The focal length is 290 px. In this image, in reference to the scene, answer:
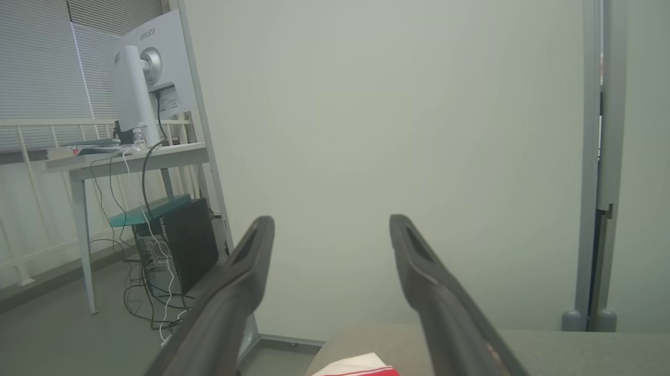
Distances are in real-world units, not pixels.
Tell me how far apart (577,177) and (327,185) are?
1.888ft

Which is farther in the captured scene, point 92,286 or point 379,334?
point 92,286

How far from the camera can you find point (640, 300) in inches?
24.11

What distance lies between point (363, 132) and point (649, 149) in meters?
0.596

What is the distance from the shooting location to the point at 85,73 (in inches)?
89.58

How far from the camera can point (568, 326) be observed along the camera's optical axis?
2.160 feet

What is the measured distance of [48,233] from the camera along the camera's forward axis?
79.49 inches

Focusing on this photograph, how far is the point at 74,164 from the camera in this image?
1.220 meters

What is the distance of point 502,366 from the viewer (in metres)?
0.051

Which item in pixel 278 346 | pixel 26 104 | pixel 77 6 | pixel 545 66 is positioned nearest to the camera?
pixel 545 66

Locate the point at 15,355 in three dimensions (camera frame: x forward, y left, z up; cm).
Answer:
(120.5, 146.7, -76.4)

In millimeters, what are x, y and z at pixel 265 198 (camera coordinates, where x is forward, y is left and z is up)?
(884, 210, -32)

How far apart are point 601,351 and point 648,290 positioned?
0.395 m

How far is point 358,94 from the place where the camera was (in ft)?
2.397

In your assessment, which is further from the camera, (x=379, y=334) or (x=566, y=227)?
(x=566, y=227)

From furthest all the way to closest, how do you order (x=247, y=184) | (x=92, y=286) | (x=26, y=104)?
1. (x=26, y=104)
2. (x=92, y=286)
3. (x=247, y=184)

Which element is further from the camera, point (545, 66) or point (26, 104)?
point (26, 104)

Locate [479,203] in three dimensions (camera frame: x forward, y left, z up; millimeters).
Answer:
(684, -343, -36)

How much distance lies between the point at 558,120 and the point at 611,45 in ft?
0.545

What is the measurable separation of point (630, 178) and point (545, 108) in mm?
230

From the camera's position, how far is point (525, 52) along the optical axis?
1.965 feet

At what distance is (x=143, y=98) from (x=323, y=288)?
95.0 centimetres

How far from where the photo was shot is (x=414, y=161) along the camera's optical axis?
719 millimetres
